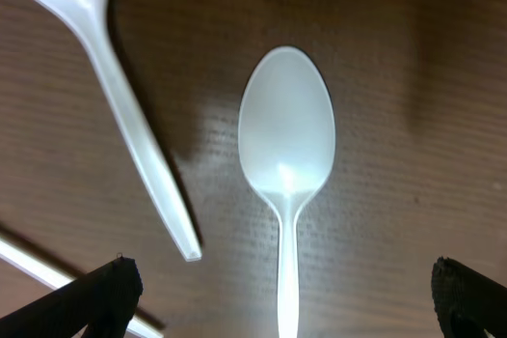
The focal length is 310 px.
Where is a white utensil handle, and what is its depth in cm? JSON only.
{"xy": [146, 153], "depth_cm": 12.4}
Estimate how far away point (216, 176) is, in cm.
13.1
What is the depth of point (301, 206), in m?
0.138
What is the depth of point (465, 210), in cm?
14.2
